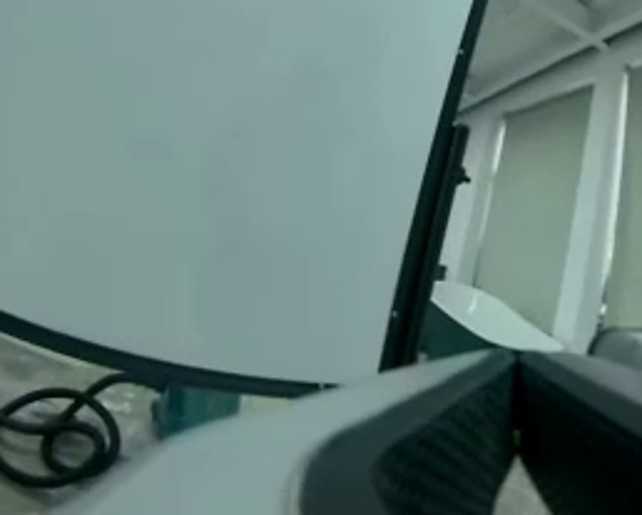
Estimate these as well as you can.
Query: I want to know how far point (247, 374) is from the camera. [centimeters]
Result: Along the camera's viewing axis, point (247, 374) is 38.6 centimeters out.
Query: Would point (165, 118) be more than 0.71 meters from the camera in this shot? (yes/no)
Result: no
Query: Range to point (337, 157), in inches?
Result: Point (337, 157) lies at roughly 14.1 inches from the camera.
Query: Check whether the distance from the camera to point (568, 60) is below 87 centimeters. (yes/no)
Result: no
